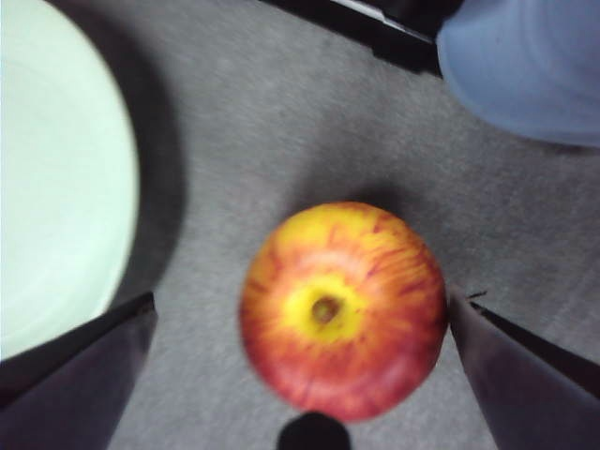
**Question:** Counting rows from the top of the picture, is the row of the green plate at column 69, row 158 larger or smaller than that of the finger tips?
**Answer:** Smaller.

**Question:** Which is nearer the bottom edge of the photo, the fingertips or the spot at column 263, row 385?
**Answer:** The spot at column 263, row 385.

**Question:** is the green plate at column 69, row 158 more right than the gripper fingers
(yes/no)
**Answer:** No.

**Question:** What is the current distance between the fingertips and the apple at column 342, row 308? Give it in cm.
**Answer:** 1.3 centimeters.

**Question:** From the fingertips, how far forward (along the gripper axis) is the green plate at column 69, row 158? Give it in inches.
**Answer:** 3.0 inches.

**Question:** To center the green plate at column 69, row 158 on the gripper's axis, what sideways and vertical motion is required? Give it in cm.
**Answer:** Left 10.8 centimeters; up 3.0 centimeters.

